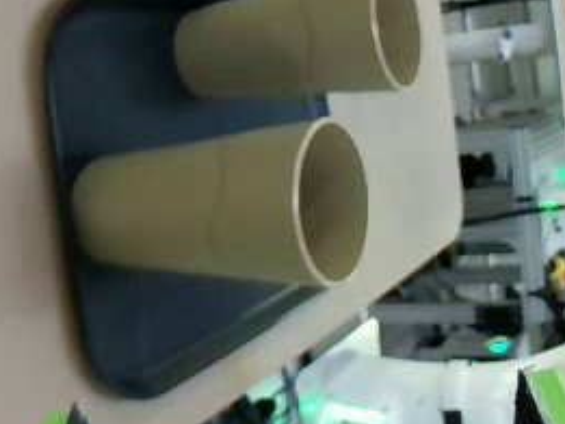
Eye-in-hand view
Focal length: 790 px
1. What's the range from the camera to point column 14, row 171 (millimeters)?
Roughly 418 mm.
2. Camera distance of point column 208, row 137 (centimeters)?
Point column 208, row 137 sits about 57.2 cm away.
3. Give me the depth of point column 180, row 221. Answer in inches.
Looks like 15.7 in.
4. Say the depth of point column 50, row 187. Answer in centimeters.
Its depth is about 44.1 cm.
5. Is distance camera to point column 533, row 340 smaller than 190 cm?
no
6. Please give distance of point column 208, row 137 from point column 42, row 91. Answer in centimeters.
My estimate is 16.1 cm.
